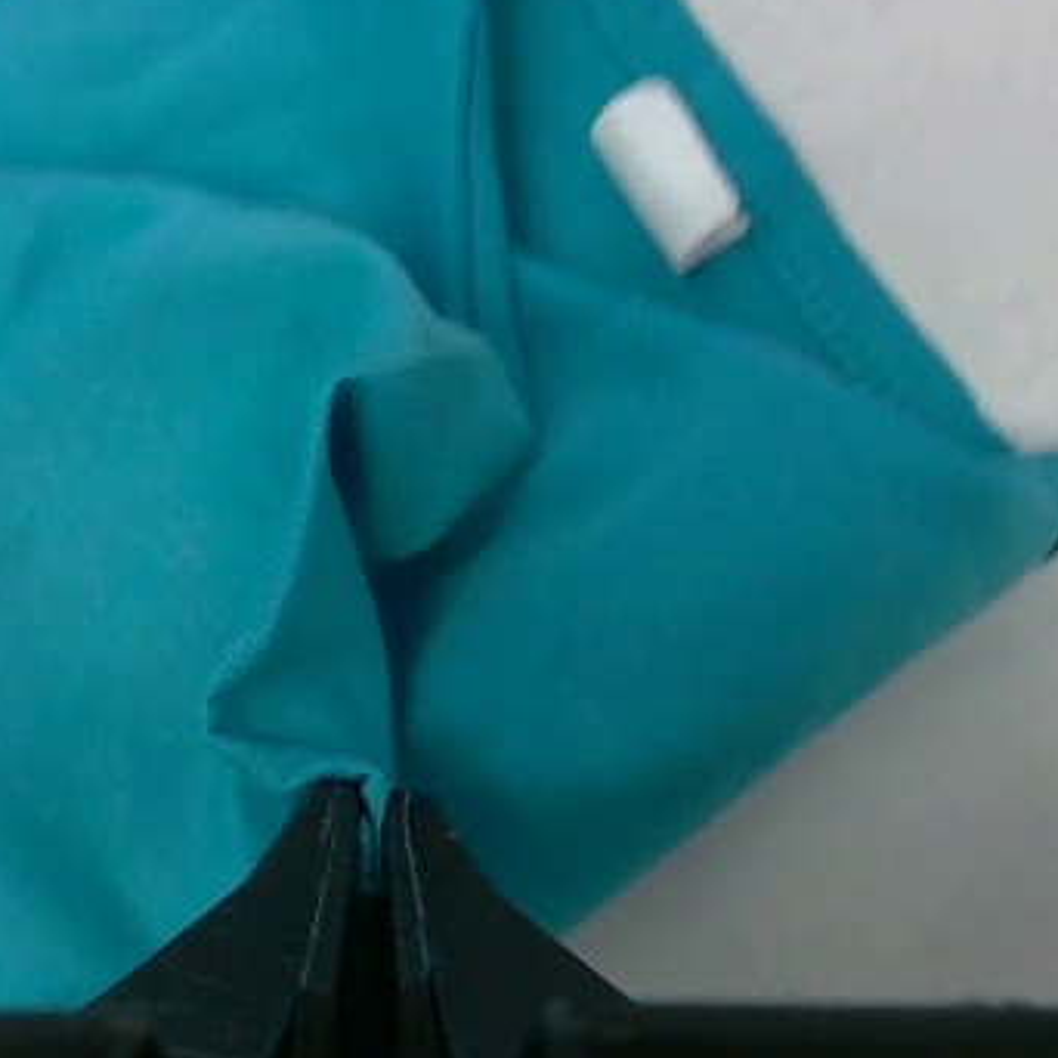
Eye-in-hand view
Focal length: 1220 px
Tell me the distance from the viewpoint to the large teal t-shirt at (143, 394). Measure in cm. Roughly is fine. Digits only.
=> 18
camera to the white label at (651, 146) distance pls
Measure in cm. Roughly is fine. Digits only.
=> 18
